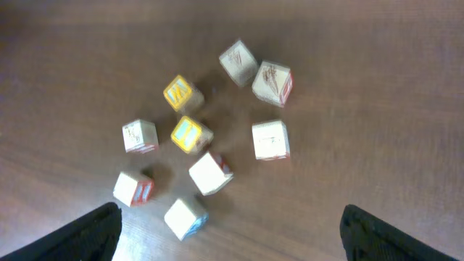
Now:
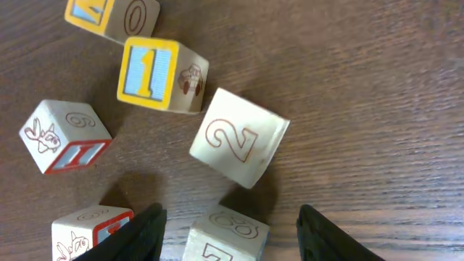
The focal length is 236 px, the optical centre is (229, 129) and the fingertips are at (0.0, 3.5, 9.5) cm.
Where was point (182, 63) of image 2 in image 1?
[200, 134]
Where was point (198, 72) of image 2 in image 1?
[206, 138]
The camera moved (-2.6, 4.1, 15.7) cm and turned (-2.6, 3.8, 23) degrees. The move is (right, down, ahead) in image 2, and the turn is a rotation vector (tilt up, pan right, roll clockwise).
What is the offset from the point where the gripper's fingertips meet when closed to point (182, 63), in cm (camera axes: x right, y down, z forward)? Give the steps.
Match in image 1: (200, 134)
Lens distortion: small
Without the rotation = (200, 134) rotated by (2.6, -3.8, -23) degrees = (187, 138)
Shift in y = 138 - 63 = 75 px
Pixels from centre = 138 - 129 = 9 px
Depth = (focal length * move down - pixels from centre * move ahead) / shift = (236 * 4.1 - 9 * 15.7) / 75 = (967.6 - 141.3) / 75 = 826.3 / 75 = 11.0 cm
Right of the camera = (x - centre x) * depth / focal length = (182 - 229) * 11.0 / 236 = -2.2 cm
Down from the camera = (y - centre y) * depth / focal length = (63 - 129) * 11.0 / 236 = -3.1 cm
Offset = (right, down, depth) - fingertips = (-2.2, -3.1, 11.0) - (0.0, 3.5, 9.5) = (-2.2, -6.6, 1.5) cm
Between the fingers? no
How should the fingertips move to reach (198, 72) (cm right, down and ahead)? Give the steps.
Match in image 1: (206, 138)
Lens distortion: small
Without the rotation = (206, 138) rotated by (2.6, -3.8, -23) degrees = (194, 139)
Shift in y = 139 - 72 = 67 px
Pixels from centre = 139 - 129 = 10 px
Depth = (focal length * move down - pixels from centre * move ahead) / shift = (236 * 4.1 - 10 * 15.7) / 67 = (967.6 - 157) / 67 = 810.6 / 67 = 12.1 cm
Right of the camera = (x - centre x) * depth / focal length = (198 - 229) * 12.1 / 236 = -1.6 cm
Down from the camera = (y - centre y) * depth / focal length = (72 - 129) * 12.1 / 236 = -2.9 cm
Offset = (right, down, depth) - fingertips = (-1.6, -2.9, 12.1) - (0.0, 3.5, 9.5) = (-1.6, -6.4, 2.6) cm
Between the fingers? no
